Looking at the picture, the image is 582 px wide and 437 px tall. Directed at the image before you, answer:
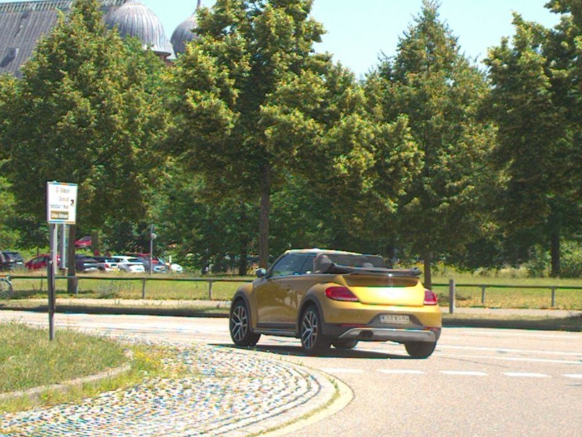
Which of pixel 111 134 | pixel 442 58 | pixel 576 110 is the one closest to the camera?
pixel 576 110

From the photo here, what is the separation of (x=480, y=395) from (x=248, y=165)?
127ft

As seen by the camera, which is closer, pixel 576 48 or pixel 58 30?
pixel 576 48

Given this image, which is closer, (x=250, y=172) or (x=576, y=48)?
(x=576, y=48)

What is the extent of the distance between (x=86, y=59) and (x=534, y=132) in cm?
2161

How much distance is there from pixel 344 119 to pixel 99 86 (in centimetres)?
1282

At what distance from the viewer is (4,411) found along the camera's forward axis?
646 inches

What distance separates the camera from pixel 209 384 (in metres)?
19.9

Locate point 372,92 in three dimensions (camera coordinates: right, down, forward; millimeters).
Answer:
(2182, -3356, 58072)

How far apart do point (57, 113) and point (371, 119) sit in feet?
48.8

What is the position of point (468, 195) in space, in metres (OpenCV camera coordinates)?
(5.16, -0.67, 62.83)

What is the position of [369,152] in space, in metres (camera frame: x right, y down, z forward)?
(2.06, -1.71, 56.74)

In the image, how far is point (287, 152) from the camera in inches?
2291

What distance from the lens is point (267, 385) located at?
20.3 metres

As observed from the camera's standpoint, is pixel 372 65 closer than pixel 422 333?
No

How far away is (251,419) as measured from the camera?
1653cm

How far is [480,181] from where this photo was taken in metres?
62.8

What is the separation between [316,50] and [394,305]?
30313mm

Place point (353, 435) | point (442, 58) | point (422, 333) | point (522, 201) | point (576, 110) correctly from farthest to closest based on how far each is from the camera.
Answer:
point (442, 58)
point (522, 201)
point (576, 110)
point (422, 333)
point (353, 435)

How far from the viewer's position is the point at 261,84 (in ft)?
189

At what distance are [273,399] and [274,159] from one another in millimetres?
39806

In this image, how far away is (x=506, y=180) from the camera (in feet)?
176

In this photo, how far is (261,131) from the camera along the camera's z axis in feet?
188
